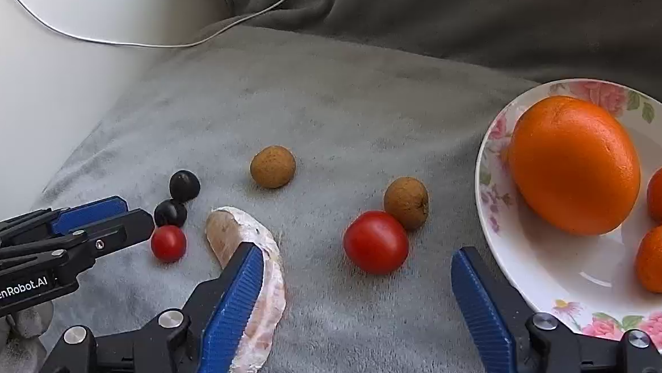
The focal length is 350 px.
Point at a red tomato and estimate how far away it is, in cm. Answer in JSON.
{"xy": [375, 241], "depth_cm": 16.5}
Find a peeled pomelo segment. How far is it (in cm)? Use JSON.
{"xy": [230, 226], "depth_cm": 18.9}
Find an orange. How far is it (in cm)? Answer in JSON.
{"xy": [573, 159], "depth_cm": 13.2}
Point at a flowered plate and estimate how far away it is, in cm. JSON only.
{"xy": [583, 280], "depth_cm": 14.3}
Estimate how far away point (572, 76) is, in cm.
24.6
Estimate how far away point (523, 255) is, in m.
0.15
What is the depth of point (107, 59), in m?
0.32
